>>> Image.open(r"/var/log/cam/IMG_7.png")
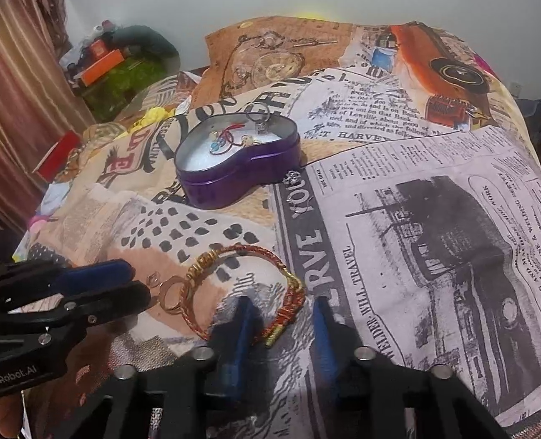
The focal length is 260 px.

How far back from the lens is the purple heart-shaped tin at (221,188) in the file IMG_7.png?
179 millimetres
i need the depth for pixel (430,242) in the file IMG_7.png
132 millimetres
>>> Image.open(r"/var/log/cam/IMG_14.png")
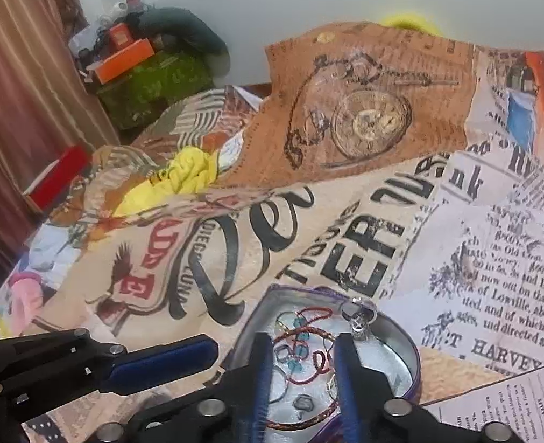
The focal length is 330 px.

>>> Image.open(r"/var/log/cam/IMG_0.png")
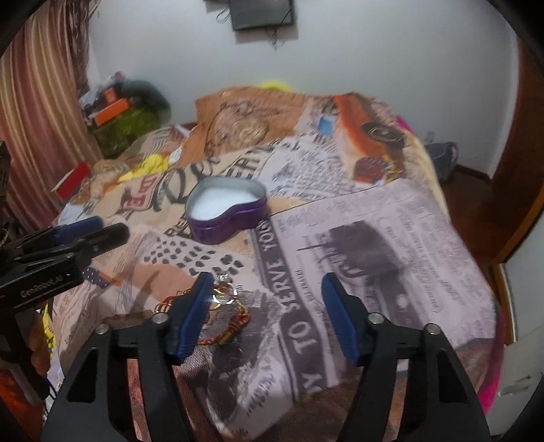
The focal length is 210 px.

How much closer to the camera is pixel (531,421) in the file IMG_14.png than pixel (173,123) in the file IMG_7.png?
216 millimetres
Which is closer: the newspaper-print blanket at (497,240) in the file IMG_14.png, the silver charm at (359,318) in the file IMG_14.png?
the silver charm
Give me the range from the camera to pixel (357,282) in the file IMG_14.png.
226 millimetres
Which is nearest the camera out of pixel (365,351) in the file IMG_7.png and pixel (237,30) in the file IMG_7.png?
pixel (365,351) in the file IMG_7.png
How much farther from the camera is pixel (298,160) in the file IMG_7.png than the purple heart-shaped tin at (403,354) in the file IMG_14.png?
54 millimetres
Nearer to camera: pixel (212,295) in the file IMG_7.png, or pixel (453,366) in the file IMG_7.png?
pixel (453,366) in the file IMG_7.png
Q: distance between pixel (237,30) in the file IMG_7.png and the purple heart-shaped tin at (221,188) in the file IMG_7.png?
619 millimetres
